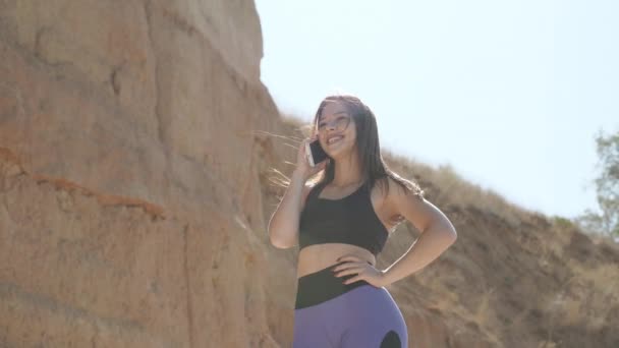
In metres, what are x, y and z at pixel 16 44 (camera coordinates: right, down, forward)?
(-1.54, -0.68, 4.46)

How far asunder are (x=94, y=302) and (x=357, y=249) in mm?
1506

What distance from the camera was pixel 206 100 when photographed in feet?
20.2

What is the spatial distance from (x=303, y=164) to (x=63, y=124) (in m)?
1.34

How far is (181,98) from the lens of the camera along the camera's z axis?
5.75 m

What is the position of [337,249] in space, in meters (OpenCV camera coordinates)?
(0.12, 0.33, 3.73)

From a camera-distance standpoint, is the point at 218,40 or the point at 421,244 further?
the point at 218,40

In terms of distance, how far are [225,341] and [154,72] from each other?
1802mm

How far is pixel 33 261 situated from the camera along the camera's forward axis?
4.11 meters

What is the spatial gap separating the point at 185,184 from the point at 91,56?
99 cm

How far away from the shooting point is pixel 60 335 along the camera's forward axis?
13.3 feet

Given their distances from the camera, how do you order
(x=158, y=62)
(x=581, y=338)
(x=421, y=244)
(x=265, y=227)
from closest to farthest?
1. (x=421, y=244)
2. (x=158, y=62)
3. (x=265, y=227)
4. (x=581, y=338)

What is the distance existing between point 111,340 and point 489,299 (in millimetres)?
9681

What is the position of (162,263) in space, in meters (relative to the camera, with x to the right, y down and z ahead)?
(-0.87, 0.53, 5.02)

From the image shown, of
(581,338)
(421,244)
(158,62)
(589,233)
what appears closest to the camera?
(421,244)

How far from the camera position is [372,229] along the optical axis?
3789mm

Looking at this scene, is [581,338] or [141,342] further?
[581,338]

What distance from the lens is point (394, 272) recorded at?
12.4 ft

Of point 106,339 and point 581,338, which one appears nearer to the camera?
point 106,339

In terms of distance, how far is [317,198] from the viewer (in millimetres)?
3895

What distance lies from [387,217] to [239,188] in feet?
9.48

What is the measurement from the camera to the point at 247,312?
615cm

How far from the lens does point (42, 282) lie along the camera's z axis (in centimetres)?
412
